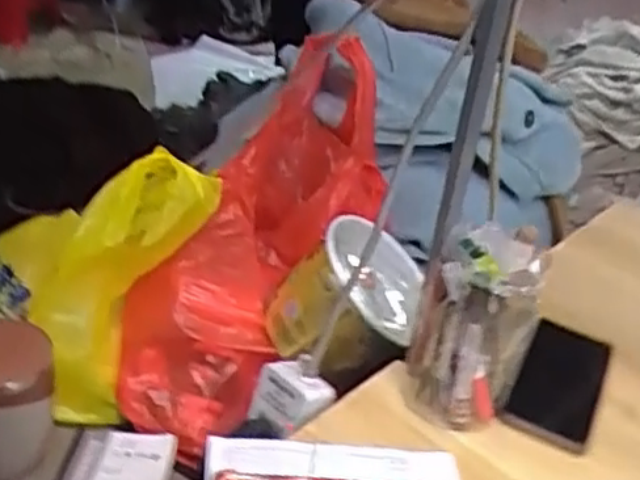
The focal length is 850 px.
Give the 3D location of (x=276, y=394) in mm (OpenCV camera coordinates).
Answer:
(-37, 129, 710)

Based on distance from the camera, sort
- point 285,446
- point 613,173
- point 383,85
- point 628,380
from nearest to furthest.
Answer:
point 285,446 → point 628,380 → point 383,85 → point 613,173

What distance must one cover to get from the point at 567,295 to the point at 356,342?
0.249 meters

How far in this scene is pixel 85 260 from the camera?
838mm

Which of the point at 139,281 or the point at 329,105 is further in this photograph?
the point at 329,105

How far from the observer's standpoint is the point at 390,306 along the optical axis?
0.757m

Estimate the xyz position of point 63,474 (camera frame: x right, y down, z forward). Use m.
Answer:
(-0.243, 0.222, 0.793)

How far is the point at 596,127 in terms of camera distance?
2.315 meters

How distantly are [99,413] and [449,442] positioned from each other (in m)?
0.363

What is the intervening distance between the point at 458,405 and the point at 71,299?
39.2 centimetres

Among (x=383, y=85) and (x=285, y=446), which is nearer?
(x=285, y=446)

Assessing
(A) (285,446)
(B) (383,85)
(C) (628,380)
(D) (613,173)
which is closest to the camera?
(A) (285,446)

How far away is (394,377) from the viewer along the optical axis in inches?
28.73

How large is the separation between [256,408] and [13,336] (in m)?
0.236

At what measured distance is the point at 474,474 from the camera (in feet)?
2.129

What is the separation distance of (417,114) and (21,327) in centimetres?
49.2

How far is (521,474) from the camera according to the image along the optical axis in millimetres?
658

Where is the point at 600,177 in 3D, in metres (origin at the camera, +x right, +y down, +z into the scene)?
(0.706, -0.157, 2.174)

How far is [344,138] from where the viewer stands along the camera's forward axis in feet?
3.459

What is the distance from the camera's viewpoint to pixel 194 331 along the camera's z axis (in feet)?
2.713

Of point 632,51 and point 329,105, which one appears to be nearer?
point 329,105

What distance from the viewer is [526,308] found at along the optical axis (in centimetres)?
64.5

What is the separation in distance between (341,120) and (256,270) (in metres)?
0.246
